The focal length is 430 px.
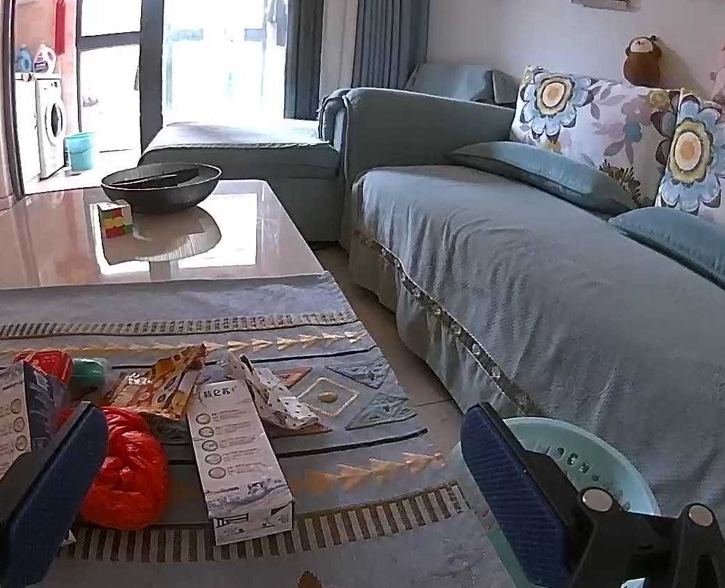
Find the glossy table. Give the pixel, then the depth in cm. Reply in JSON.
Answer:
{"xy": [185, 249], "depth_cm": 66.3}

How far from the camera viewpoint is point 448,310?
938 millimetres

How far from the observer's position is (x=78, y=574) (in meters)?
0.185

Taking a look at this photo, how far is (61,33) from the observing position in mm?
2568

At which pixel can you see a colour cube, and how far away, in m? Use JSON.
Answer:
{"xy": [116, 221], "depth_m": 0.674}

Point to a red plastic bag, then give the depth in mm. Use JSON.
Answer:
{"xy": [127, 474], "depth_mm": 232}

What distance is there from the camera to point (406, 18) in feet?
7.470

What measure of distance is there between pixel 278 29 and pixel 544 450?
3292 mm

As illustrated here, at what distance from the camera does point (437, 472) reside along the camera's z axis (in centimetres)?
32.2

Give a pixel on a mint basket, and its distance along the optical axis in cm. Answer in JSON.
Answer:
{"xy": [572, 453], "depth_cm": 46.6}

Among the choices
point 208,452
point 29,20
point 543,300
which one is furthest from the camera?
point 29,20

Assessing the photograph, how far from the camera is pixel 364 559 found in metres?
0.245

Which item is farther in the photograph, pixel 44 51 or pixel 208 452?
pixel 44 51

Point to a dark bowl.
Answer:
(161, 187)

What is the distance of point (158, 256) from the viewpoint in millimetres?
625

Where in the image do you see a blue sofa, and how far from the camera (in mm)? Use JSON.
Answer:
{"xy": [572, 269], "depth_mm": 680}

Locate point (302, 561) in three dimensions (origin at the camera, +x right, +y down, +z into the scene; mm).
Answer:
(-32, 171, 238)

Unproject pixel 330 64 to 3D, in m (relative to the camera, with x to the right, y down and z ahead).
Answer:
(-0.153, -1.405, 2.385)

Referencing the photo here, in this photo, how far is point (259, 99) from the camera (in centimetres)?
291.7

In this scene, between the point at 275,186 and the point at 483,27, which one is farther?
the point at 483,27

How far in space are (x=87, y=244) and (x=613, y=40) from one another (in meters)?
1.807

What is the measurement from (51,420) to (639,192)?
51.49 inches

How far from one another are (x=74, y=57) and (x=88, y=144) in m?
0.875
